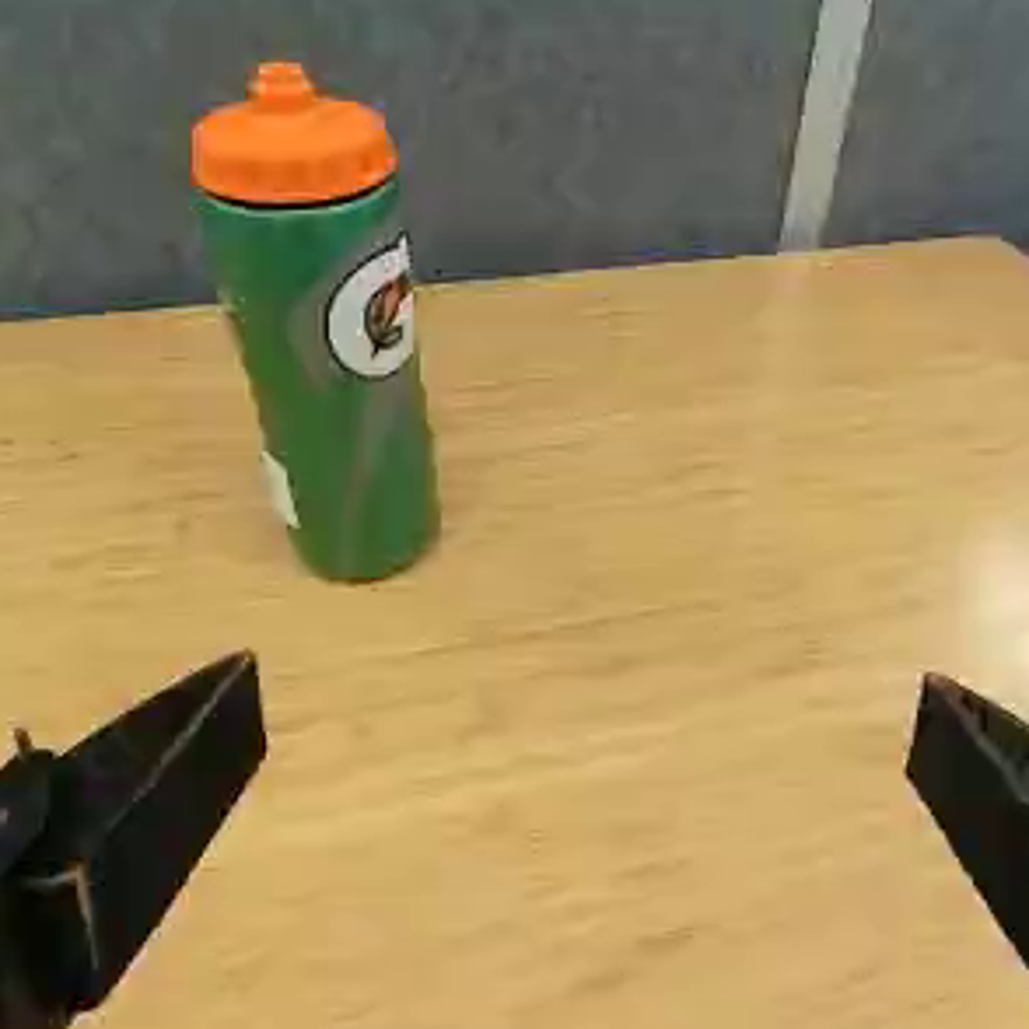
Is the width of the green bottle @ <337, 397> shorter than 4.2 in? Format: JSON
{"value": true}
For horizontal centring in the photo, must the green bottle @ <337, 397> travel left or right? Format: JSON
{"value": "right"}
